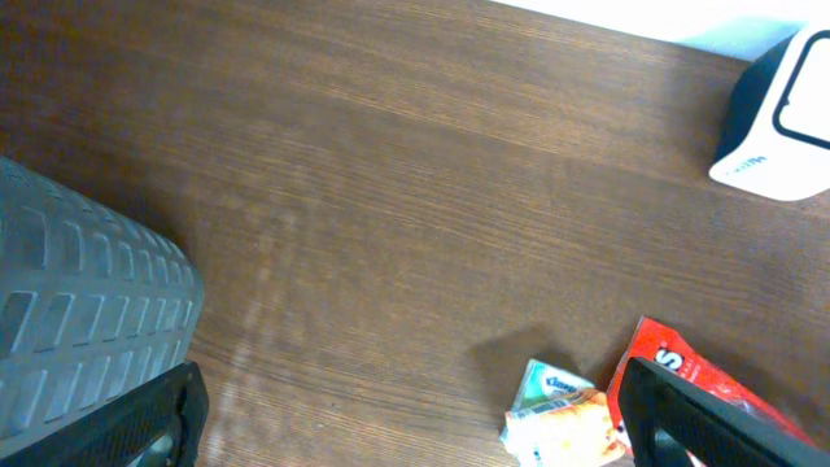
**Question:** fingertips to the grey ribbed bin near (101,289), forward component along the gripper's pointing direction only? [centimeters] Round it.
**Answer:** about 12 cm

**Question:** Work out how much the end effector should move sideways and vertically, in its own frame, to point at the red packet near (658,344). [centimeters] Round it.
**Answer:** right 21 cm / down 18 cm

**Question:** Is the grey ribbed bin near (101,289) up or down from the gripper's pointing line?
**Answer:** down

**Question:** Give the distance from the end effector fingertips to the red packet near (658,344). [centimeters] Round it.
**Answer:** about 35 cm

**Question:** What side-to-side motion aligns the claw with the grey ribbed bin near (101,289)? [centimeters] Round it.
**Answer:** left 17 cm

